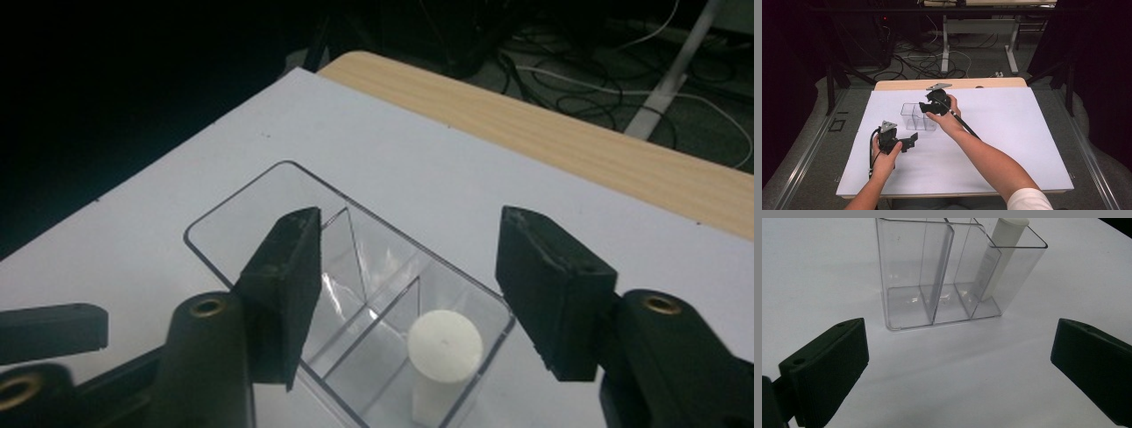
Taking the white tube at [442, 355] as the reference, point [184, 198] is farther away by 0.180 metres.
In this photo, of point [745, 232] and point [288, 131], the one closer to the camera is point [745, 232].
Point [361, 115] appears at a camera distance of 0.375 metres.
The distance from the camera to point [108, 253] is 0.285 metres.
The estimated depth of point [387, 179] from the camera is 0.316 metres.
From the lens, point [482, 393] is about 0.204 metres away.
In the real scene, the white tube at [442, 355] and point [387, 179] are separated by 0.194 metres, point to point.
